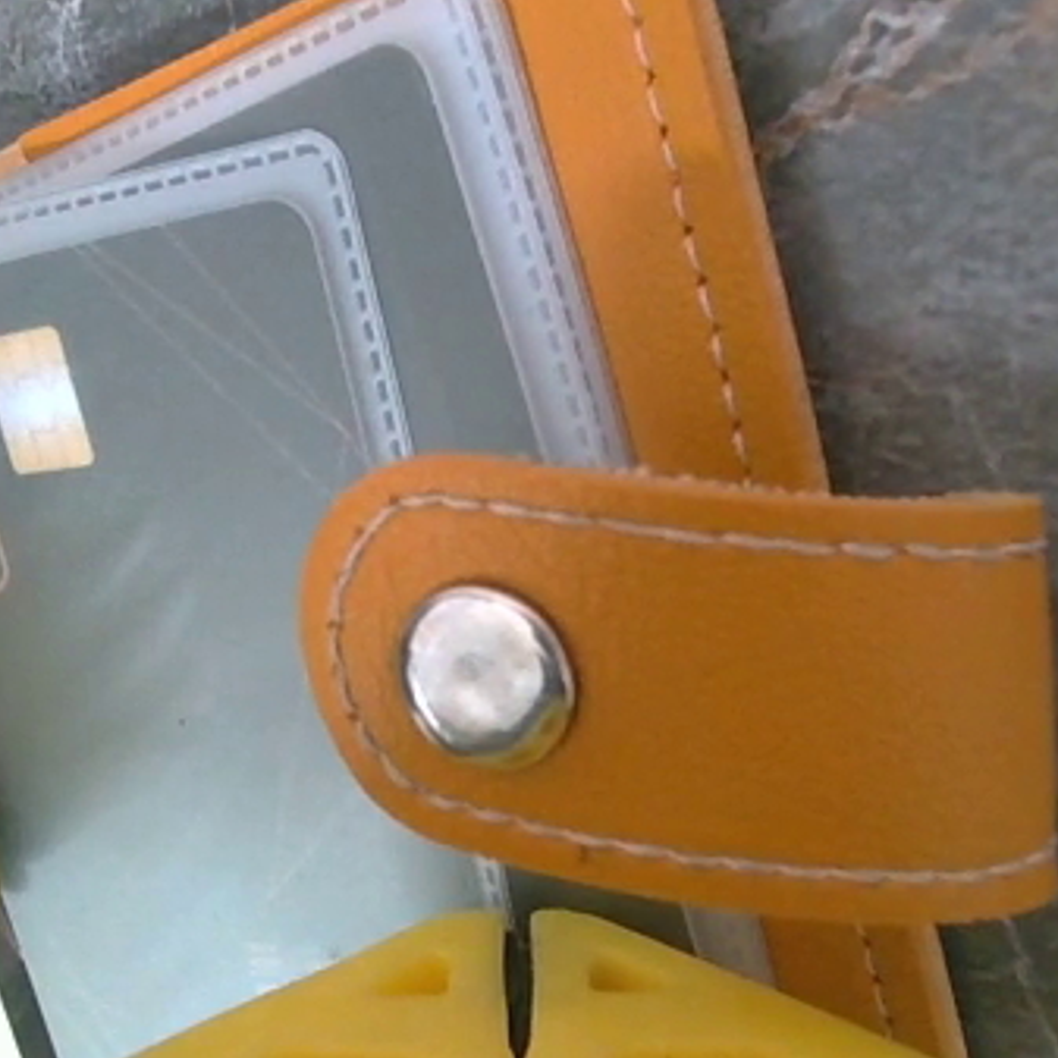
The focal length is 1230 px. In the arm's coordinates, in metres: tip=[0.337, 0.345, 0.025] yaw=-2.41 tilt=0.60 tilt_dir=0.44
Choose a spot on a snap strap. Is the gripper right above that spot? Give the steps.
Snap strap: pixel (767, 673)
Going straight down, the gripper lands at: (576, 925)
Gap right in the image ≈ 0.024 m
Gap up in the image ≈ 0.035 m
Image right, in the arm's axes = (cos(yaw), sin(yaw)) = (cos(-2.41), sin(-2.41)) = (-0.744, -0.668)
Image up, in the arm's axes = (-sin(yaw), cos(yaw)) = (0.668, -0.744)
Move = gap right * image right + gap up * image up = 0.024 * (-0.744, -0.668) + 0.035 * (0.668, -0.744) = (0.006, -0.042) m
Goal = tip + move = (0.337, 0.345) + (0.006, -0.042) = (0.343, 0.303) m
Length of the move = sqrt(0.006^2 + (-0.042)^2) = 0.042 m
Lined up (within 0.02 m)? 0.042 >= 0.02, so no
